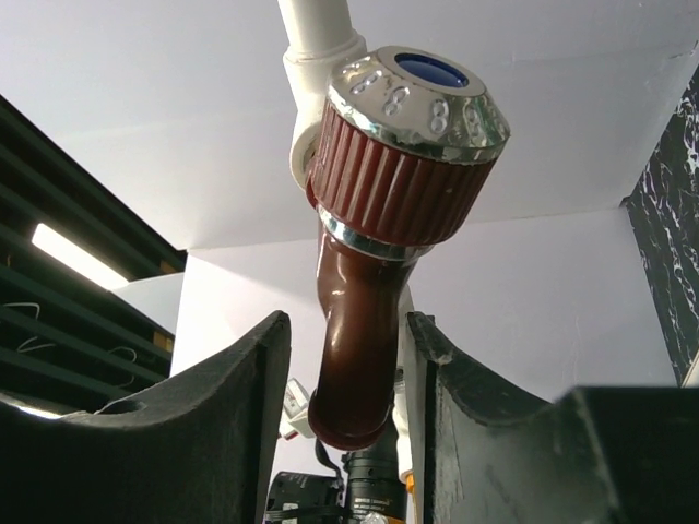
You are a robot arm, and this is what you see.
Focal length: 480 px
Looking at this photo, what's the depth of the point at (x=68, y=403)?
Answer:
Approx. 236.6 centimetres.
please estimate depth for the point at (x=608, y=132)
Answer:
Approx. 72.6 centimetres.
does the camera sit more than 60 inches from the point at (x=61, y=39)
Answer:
No.
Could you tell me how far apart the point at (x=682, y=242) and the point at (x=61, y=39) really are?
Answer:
Approx. 88.3 centimetres.
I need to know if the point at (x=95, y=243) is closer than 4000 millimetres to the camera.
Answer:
Yes.
